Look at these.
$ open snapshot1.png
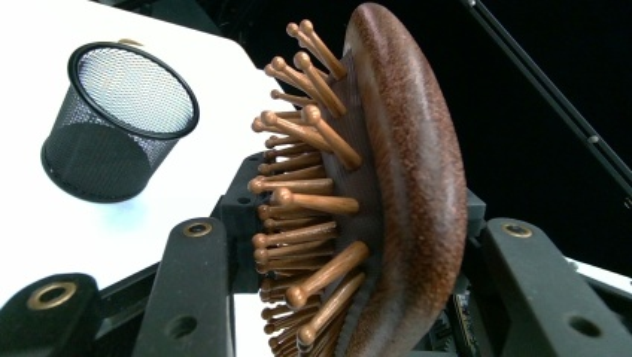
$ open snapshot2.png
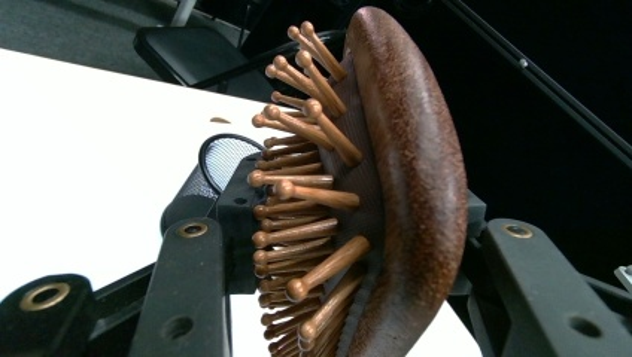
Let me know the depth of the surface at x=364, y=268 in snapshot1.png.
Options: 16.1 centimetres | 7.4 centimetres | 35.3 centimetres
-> 7.4 centimetres
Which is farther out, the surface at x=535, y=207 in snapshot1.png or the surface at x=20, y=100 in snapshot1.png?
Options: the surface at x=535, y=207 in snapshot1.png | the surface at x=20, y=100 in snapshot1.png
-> the surface at x=535, y=207 in snapshot1.png
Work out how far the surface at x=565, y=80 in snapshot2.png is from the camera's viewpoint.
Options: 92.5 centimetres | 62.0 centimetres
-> 92.5 centimetres
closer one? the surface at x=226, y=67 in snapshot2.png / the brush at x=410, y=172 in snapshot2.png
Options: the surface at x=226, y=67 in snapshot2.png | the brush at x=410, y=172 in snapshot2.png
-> the brush at x=410, y=172 in snapshot2.png
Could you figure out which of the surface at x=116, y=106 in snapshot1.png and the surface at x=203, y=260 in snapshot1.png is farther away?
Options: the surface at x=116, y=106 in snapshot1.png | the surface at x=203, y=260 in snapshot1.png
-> the surface at x=116, y=106 in snapshot1.png
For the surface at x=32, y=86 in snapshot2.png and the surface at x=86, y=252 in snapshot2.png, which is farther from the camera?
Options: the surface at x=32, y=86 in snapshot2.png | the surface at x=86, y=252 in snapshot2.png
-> the surface at x=32, y=86 in snapshot2.png
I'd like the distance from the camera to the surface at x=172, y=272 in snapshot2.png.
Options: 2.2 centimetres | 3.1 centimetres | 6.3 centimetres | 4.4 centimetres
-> 6.3 centimetres
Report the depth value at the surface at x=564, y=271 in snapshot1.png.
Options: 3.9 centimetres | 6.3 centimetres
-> 6.3 centimetres
